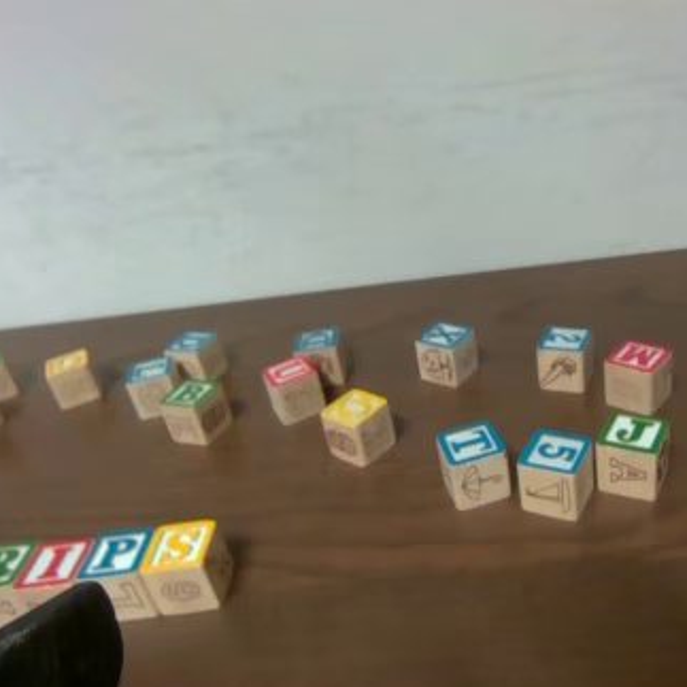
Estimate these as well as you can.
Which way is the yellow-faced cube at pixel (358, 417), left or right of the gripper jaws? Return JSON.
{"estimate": "left"}
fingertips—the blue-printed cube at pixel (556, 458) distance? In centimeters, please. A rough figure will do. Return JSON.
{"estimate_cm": 25}
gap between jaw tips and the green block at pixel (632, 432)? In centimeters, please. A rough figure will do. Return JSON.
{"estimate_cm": 26}
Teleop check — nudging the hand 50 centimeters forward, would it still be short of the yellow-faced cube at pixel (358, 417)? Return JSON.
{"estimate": false}
